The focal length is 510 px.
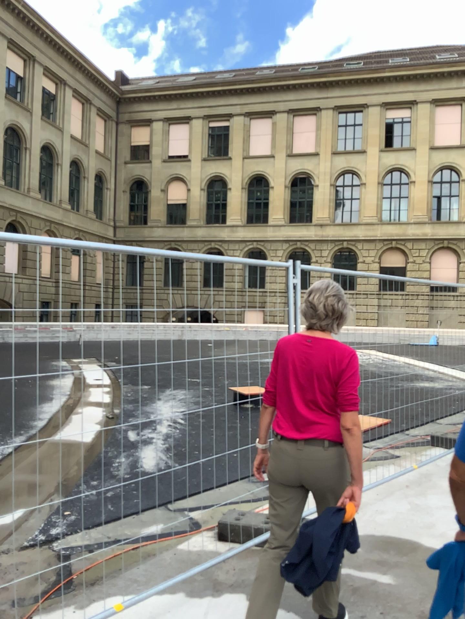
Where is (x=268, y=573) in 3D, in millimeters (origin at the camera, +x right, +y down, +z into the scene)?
(159, 1193, 2299)

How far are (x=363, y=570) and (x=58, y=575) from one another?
1.89m

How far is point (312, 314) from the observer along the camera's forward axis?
2.38 meters

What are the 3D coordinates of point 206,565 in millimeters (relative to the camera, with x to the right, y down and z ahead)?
(-174, 1626, 3221)

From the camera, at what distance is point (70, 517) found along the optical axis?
3.82 m

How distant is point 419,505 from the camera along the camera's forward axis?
419 centimetres

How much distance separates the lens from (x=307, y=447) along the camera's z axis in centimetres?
232

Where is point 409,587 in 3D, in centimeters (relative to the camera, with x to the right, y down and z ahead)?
(103, 164, 300)

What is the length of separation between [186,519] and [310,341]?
2.26m

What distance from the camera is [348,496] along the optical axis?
7.40 feet

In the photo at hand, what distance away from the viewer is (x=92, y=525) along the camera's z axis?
12.6 ft

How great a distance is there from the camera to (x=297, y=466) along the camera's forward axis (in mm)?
2330

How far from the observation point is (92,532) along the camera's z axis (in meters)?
3.74

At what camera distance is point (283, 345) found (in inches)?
96.3
